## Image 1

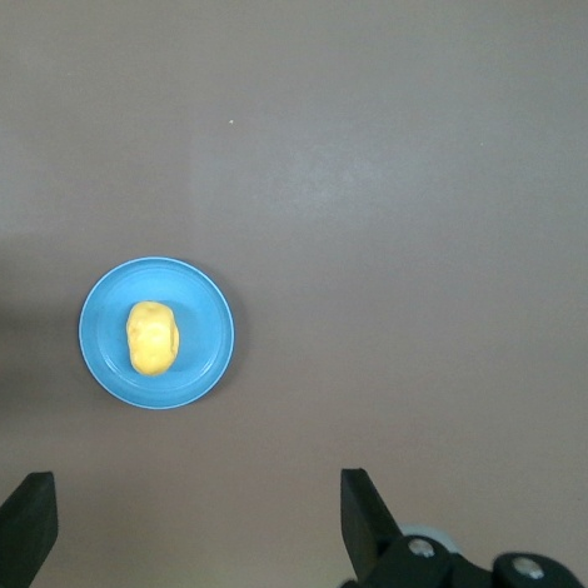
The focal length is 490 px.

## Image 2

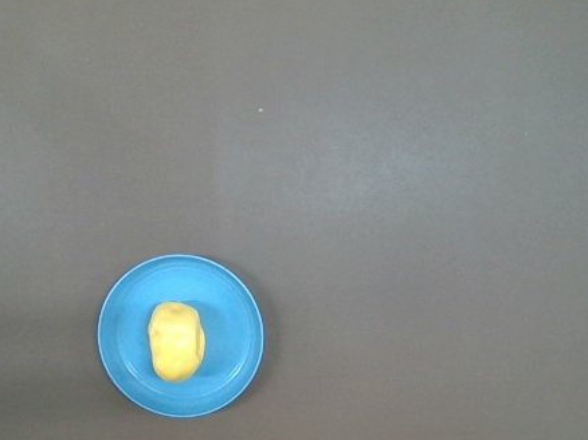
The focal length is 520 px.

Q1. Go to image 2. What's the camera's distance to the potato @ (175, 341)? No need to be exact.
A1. 58 cm

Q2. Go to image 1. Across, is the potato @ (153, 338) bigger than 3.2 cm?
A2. yes

